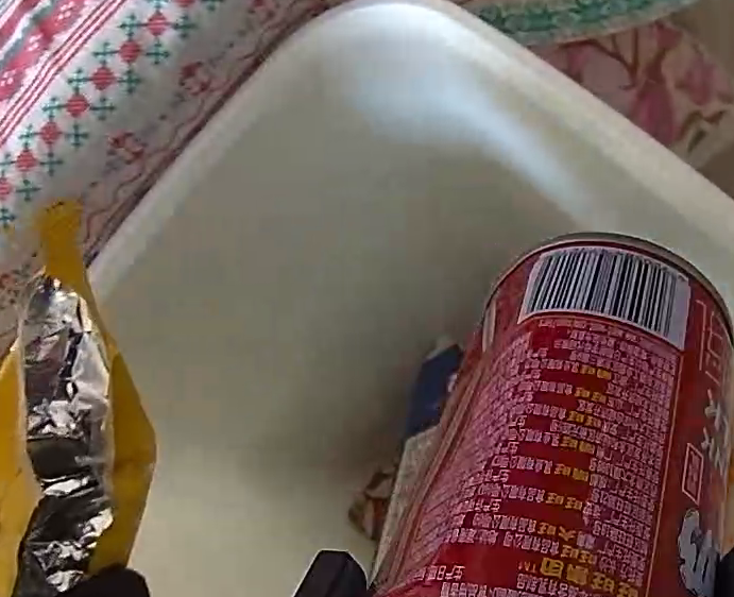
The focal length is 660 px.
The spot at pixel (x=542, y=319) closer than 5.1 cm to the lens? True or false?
False
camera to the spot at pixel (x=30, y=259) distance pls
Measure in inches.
It's about 9.0 in away.
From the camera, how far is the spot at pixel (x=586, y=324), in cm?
About 11.5 cm.
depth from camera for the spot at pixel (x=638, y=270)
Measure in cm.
Close to 12.1 cm.
